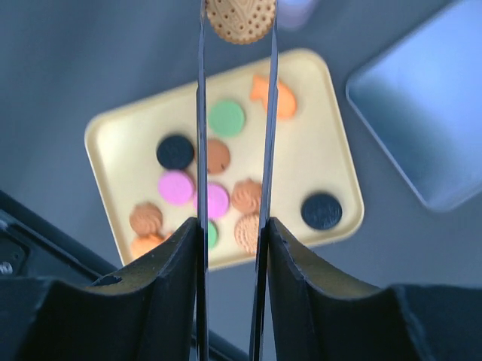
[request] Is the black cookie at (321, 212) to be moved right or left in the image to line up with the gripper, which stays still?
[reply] left
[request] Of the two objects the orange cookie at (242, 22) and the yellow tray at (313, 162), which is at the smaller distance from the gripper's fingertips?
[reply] orange cookie
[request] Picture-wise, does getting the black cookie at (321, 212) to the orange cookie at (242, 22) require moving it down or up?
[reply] up
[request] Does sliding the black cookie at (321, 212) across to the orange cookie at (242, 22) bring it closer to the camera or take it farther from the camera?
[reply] closer
